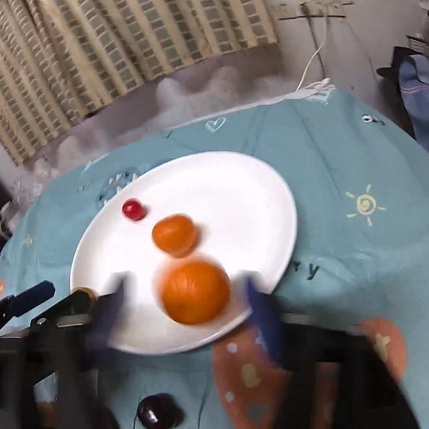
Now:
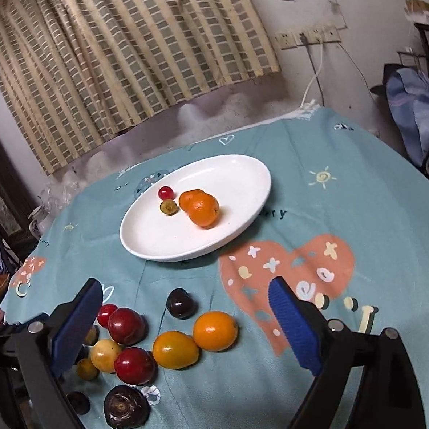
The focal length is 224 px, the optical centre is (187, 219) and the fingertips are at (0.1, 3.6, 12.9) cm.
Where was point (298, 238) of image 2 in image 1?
[337, 318]
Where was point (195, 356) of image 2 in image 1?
out of view
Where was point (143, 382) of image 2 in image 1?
out of view
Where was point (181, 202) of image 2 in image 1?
[155, 236]
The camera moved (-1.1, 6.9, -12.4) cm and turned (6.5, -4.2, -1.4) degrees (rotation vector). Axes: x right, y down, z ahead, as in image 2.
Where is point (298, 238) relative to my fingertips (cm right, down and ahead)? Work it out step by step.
In image 1: (337, 318)
Lens distortion: too large to triangulate
Depth by eye ≈ 23.0 cm
Right of the camera ≈ 12.5 cm
Down from the camera ≈ 2.1 cm
From the fingertips = (right, down, depth) - fingertips = (12.5, 2.1, 23.0) - (0.1, 3.6, 12.9) = (12.4, -1.5, 10.1) cm
Between the fingers? no
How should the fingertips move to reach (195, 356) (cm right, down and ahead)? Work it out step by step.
In image 1: out of view, so can't triangulate
Depth by eye ≈ 17.0 cm
Right of the camera ≈ 0.7 cm
Down from the camera ≈ 12.1 cm
From the fingertips = (right, down, depth) - fingertips = (0.7, 12.1, 17.0) - (0.1, 3.6, 12.9) = (0.6, 8.5, 4.1) cm
Between the fingers? no
